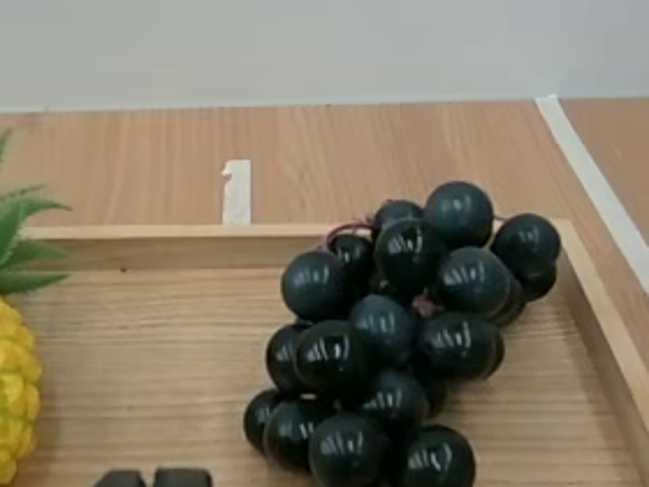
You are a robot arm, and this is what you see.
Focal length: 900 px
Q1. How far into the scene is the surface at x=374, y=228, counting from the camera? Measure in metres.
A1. 0.30 m

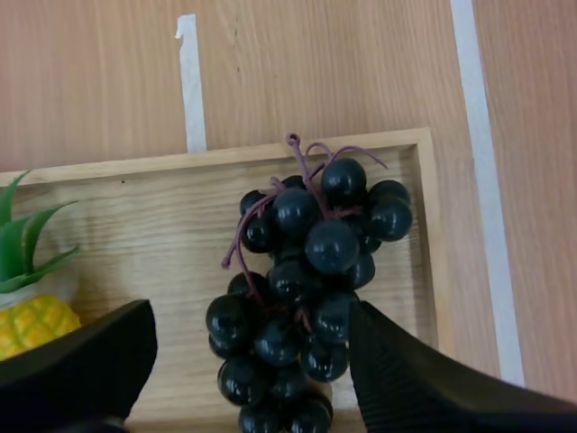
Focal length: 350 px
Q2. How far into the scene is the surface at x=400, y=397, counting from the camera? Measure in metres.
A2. 0.07 m

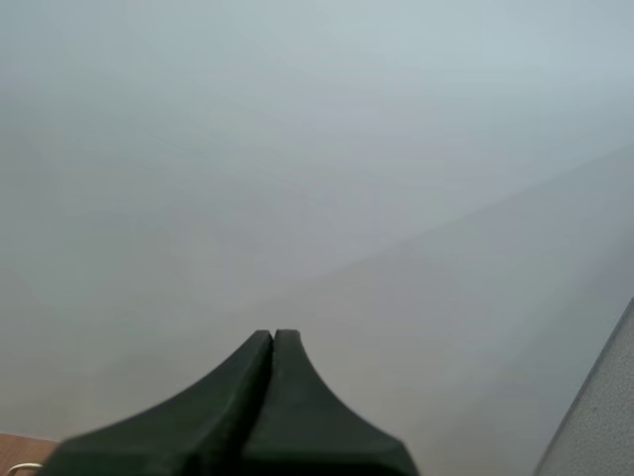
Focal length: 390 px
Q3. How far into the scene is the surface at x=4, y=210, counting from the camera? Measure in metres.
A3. 0.42 m

